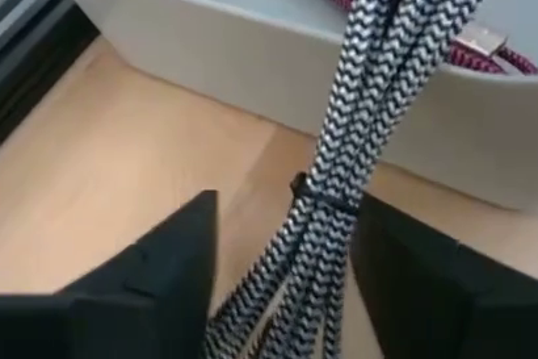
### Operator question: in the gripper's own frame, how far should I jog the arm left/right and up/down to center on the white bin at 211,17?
0.7 in to the left, 1.9 in up

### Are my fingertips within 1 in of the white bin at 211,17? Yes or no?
no

